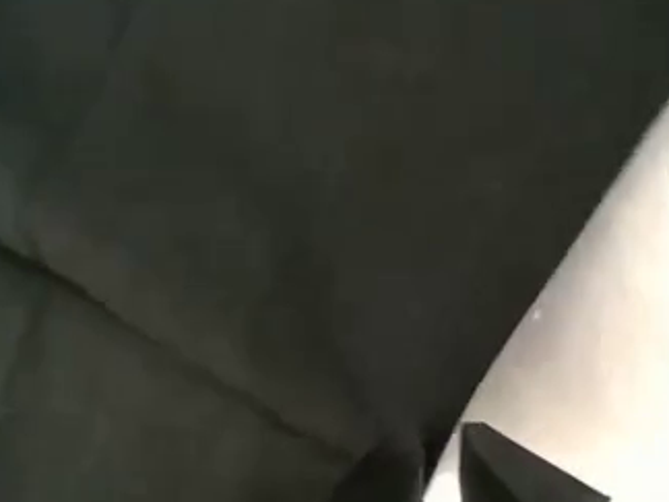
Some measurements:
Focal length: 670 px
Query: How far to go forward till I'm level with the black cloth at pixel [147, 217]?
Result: approx. 54 millimetres
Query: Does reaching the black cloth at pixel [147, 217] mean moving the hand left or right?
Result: left
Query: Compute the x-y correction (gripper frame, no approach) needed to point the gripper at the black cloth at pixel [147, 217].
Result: left: 61 millimetres; up: 32 millimetres
